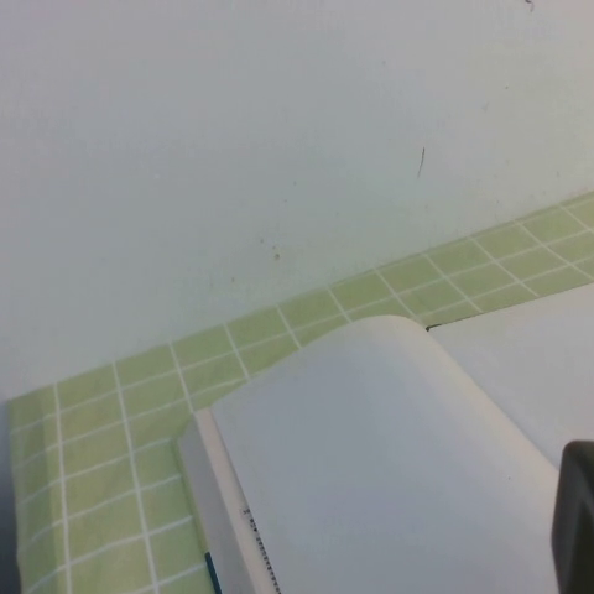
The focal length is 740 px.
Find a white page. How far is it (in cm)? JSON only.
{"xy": [389, 482], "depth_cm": 43.7}
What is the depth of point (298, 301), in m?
0.66
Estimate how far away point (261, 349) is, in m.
0.61
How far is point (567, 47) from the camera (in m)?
0.64
